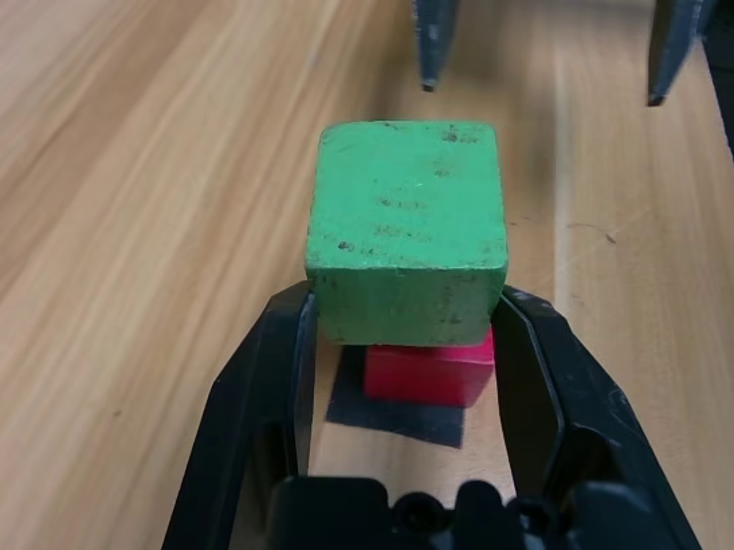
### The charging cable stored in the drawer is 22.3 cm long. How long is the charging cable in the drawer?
22.3 cm

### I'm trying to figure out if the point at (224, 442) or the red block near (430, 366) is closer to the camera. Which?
the point at (224, 442)

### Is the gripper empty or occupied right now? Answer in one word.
Occupied

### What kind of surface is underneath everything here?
It is a light brown surface with a wood grain.

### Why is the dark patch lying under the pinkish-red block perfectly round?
The dark patch isn't round; it has straight edges and corners.

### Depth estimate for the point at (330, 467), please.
17.8 cm

